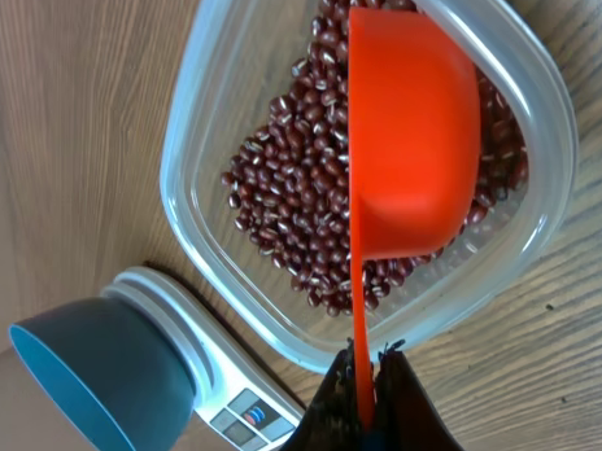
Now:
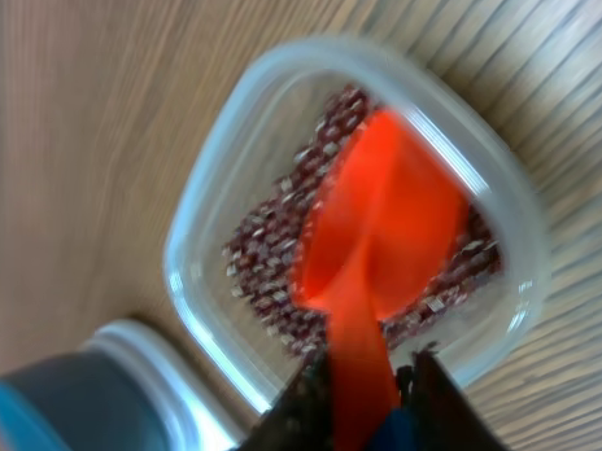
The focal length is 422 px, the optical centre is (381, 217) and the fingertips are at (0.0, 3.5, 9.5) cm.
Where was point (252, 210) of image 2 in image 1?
[248, 136]
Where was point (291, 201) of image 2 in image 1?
[289, 124]
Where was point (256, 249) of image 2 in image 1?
[255, 179]
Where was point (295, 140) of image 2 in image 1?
[286, 52]
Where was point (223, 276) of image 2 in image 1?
[224, 210]
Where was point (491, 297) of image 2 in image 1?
[510, 214]
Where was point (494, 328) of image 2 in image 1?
[504, 254]
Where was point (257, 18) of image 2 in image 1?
out of view
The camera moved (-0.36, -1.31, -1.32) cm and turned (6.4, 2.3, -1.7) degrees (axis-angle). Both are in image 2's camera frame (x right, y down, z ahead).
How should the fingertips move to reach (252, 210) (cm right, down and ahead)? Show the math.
In image 1: (248, 136)
Lens distortion: small
Corrected for the turn = (248, 136) rotated by (-6.4, -2.3, 1.7) degrees = (233, 179)
Disparity in y = 179 − 210 = -31 px
Pixels from centre = 179 − 217 = -38 px
Depth = (focal length × move down − pixels from centre × move ahead) / disparity = (422 × (-1.31) − (-38) × (-1.32)) / (-31) = (-552.82 − 50.16) / (-31) = -602.98 / (-31) = 19.5 cm
Right of the camera = (x − centre x) × depth / focal length = (252 − 381) × 19.5 / 422 = -6.0 cm
Down from the camera = (y − centre y) × depth / focal length = (210 − 217) × 19.5 / 422 = -0.3 cm
Offset = (right, down, depth) − fingertips = (-6.0, -0.3, 19.5) − (0.0, 3.5, 9.5) = (-6.0, -3.8, 10.0) cm
Would the fingertips close on that exact spot? no
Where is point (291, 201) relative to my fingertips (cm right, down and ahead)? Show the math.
In image 1: (289, 124)
Lens distortion: small
Corrected for the turn = (289, 124) rotated by (-6.4, -2.3, 1.7) degrees = (275, 169)
Disparity in y = 169 − 201 = -32 px
Pixels from centre = 169 − 217 = -48 px
Depth = (focal length × move down − pixels from centre × move ahead) / disparity = (422 × (-1.31) − (-48) × (-1.32)) / (-32) = (-552.82 − 63.36) / (-32) = -616.18 / (-32) = 19.3 cm
Right of the camera = (x − centre x) × depth / focal length = (291 − 381) × 19.3 / 422 = -4.1 cm
Down from the camera = (y − centre y) × depth / focal length = (201 − 217) × 19.3 / 422 = -0.7 cm
Offset = (right, down, depth) − fingertips = (-4.1, -0.7, 19.3) − (0.0, 3.5, 9.5) = (-4.1, -4.2, 9.8) cm
Would the fingertips close on that exact spot? no
